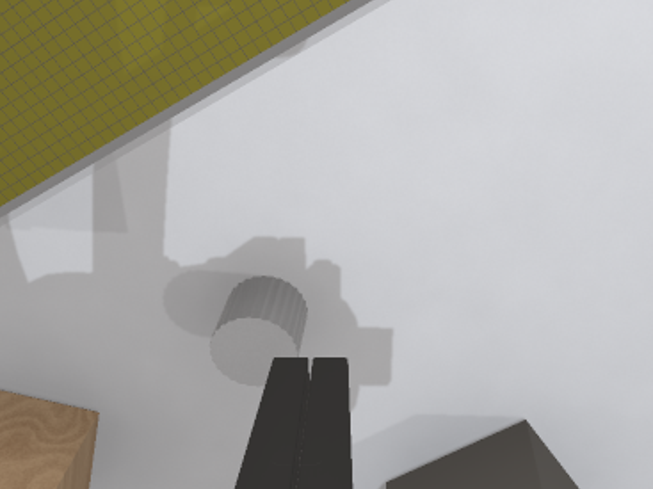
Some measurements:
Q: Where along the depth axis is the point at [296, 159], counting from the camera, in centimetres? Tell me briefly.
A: That's 17.5 cm.
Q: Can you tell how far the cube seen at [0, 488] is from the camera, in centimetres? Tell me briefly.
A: I'd say 20.3 cm.
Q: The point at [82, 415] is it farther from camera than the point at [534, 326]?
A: Yes.
